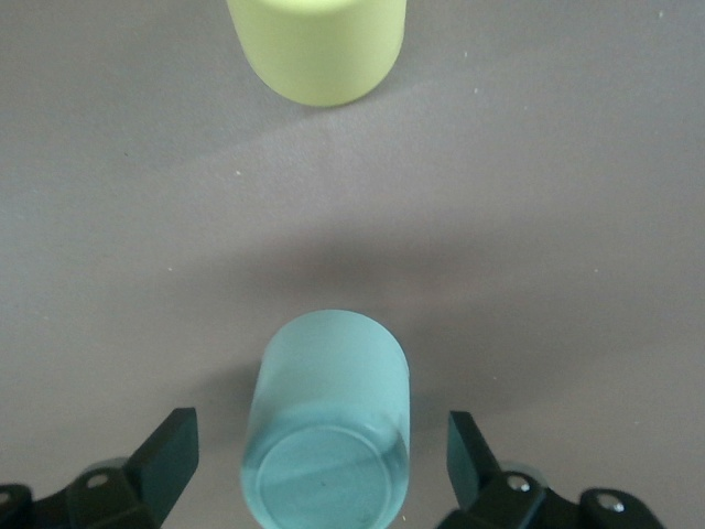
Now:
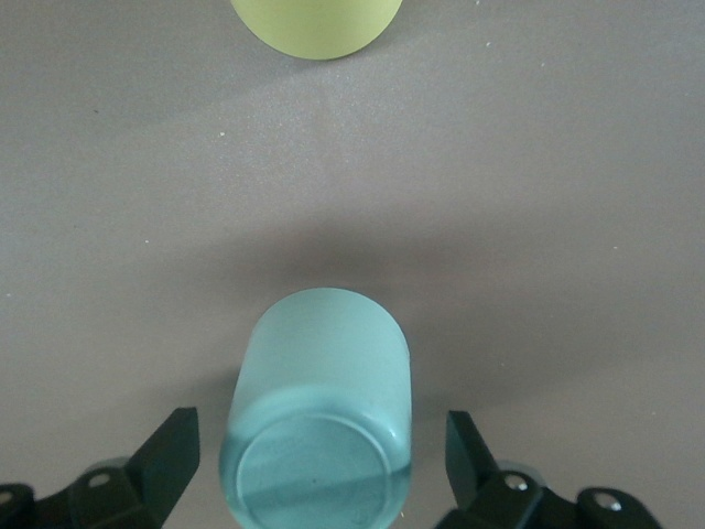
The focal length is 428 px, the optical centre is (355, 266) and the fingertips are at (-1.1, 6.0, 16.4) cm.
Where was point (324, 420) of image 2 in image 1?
[332, 431]
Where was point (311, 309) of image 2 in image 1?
[319, 330]
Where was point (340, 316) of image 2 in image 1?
[345, 338]
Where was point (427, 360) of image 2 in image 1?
[426, 369]
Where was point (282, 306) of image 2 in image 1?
[293, 327]
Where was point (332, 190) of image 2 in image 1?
[336, 221]
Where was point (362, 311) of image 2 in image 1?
[365, 331]
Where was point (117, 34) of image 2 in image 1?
[146, 87]
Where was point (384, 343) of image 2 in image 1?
[385, 361]
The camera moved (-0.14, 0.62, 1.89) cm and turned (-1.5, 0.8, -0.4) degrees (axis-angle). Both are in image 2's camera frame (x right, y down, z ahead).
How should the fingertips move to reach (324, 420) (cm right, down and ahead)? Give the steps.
Match in image 1: (332, 431)
Lens distortion: small
Without the rotation = (332, 431) rotated by (1.5, -0.8, 0.4) degrees = (325, 418)
Parallax in y = 418 − 420 = -2 px, too small to triangulate
Estimated depth ≈ 11.6 cm
Right of the camera = (x − centre x) × depth / focal length = (324 − 355) × 11.6 / 428 = -0.8 cm
Down from the camera = (y − centre y) × depth / focal length = (420 − 266) × 11.6 / 428 = 4.2 cm
From the fingertips = (right, down, depth) − fingertips = (-0.8, 4.2, 11.6) − (-1.1, 6.0, 16.4) = (0.3, -1.8, -4.8) cm
If I closed now, would that point be between the fingertips? no
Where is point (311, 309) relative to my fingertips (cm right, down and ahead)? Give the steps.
Match in image 1: (319, 330)
Lens distortion: small
Without the rotation = (319, 330) rotated by (1.5, -0.8, 0.4) degrees = (313, 318)
Parallax in y = 318 − 309 = 9 px, too small to triangulate
Estimated depth ≈ 17.1 cm
Right of the camera = (x − centre x) × depth / focal length = (311 − 355) × 17.1 / 428 = -1.8 cm
Down from the camera = (y − centre y) × depth / focal length = (309 − 266) × 17.1 / 428 = 1.7 cm
From the fingertips = (right, down, depth) − fingertips = (-1.8, 1.7, 17.1) − (-1.1, 6.0, 16.4) = (-0.7, -4.3, 0.7) cm
If I closed now, would that point be between the fingertips? no
